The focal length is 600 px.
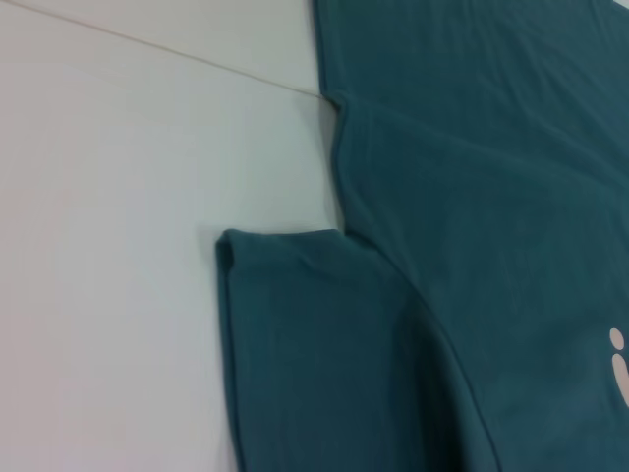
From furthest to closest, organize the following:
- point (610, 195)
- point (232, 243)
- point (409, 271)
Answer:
point (610, 195), point (409, 271), point (232, 243)

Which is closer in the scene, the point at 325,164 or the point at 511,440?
the point at 511,440

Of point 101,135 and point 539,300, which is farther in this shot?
point 539,300

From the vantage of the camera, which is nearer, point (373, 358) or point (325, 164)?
point (373, 358)

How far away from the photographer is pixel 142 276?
0.249 meters

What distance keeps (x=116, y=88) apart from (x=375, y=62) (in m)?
0.188

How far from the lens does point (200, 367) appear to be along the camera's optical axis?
239 mm

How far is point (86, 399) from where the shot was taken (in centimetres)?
21.4

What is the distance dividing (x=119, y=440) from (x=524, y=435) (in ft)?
0.613

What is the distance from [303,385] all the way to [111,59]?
0.620 feet

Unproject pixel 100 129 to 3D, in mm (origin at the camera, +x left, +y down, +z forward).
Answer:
(96, -51, 280)

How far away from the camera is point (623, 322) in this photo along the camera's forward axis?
1.248 feet

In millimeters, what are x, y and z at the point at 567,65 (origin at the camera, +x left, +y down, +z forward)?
(-238, -160, 555)

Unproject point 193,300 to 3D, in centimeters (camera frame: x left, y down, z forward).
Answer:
(4.9, 2.6, 25.4)

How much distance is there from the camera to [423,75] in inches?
16.99

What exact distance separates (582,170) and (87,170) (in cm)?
36.5

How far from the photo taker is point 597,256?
40.9 centimetres

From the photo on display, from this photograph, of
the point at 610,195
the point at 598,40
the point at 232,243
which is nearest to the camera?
the point at 232,243

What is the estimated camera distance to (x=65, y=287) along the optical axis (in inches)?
9.14

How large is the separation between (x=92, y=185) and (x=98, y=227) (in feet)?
0.071

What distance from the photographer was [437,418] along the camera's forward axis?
27.7cm

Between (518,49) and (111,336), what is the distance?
441 mm

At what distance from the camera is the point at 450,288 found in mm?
318
